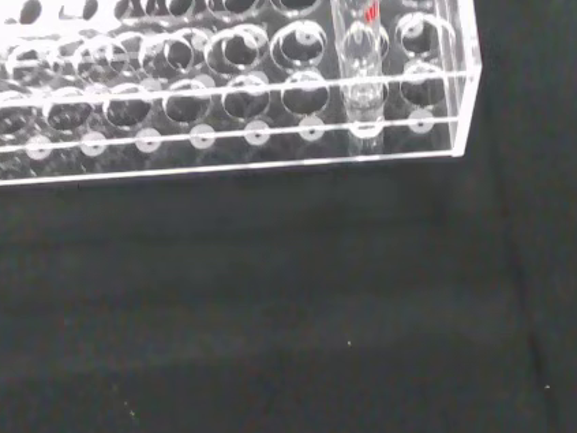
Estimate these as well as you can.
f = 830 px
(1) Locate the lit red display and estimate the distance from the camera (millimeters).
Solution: lit red display not found
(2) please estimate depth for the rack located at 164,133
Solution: 378 mm
